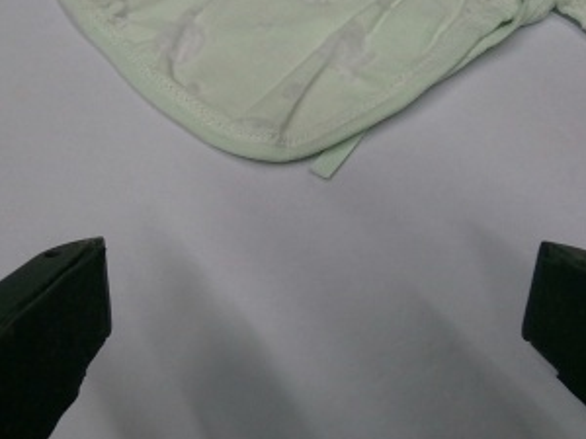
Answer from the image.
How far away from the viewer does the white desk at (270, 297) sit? 4.8 inches
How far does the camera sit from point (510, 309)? 4.7 inches
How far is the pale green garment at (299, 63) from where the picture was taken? 6.3 inches
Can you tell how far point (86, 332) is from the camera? 3.0 inches
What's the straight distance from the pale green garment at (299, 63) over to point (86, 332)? 4.9 inches
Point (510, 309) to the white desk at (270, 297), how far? 2.6 inches
